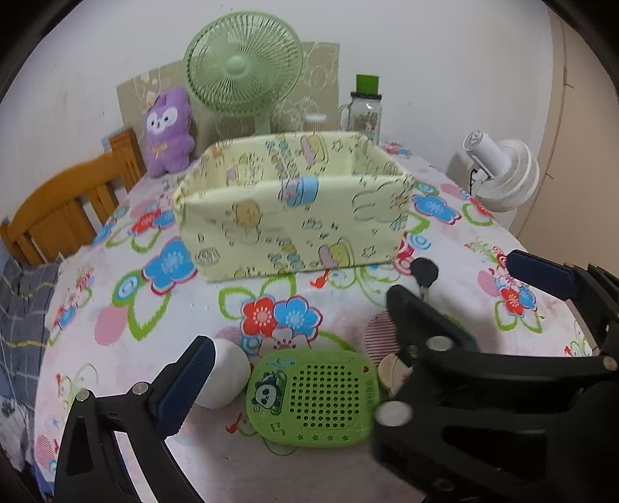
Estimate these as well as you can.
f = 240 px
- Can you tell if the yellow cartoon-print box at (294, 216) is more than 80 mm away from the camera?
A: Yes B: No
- A
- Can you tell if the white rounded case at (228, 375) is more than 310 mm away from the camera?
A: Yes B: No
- B
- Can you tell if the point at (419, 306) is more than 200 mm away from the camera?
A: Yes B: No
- B
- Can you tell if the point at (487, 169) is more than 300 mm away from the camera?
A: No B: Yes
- B
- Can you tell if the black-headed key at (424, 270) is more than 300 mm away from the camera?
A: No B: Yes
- A
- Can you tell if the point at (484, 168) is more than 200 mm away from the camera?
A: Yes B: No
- A
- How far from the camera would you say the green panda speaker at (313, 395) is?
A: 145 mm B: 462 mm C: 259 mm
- A
